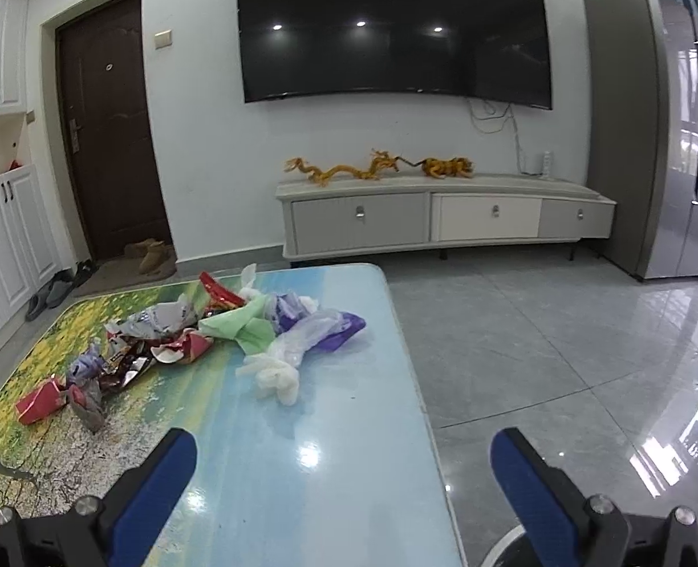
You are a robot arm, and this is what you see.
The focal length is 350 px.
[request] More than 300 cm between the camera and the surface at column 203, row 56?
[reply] No
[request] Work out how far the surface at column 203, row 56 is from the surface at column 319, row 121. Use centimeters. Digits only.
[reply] 64.2
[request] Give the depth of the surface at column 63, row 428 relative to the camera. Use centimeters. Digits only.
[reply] 25.4
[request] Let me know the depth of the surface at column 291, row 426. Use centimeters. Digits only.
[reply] 26.7
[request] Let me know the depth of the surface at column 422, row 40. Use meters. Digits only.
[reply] 1.301
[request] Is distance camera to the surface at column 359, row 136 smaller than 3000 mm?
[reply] Yes
